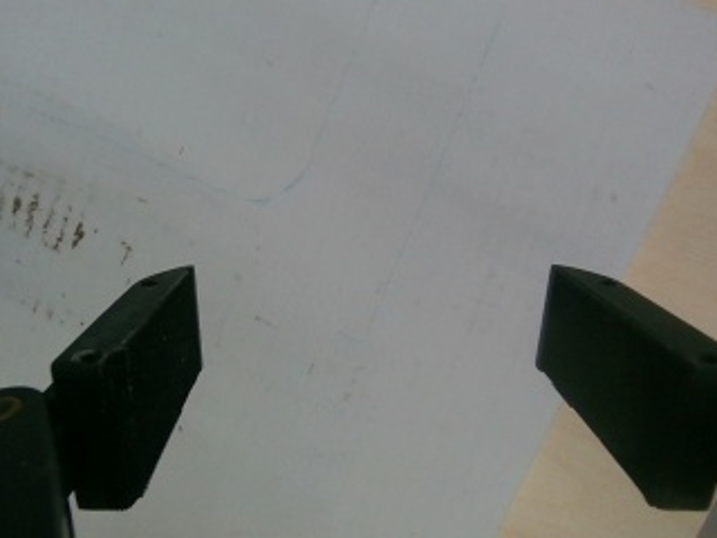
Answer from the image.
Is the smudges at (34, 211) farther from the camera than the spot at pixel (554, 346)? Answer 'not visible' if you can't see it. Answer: yes
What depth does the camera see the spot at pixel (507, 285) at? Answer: 29.4 cm
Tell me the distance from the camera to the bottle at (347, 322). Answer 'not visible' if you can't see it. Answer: not visible
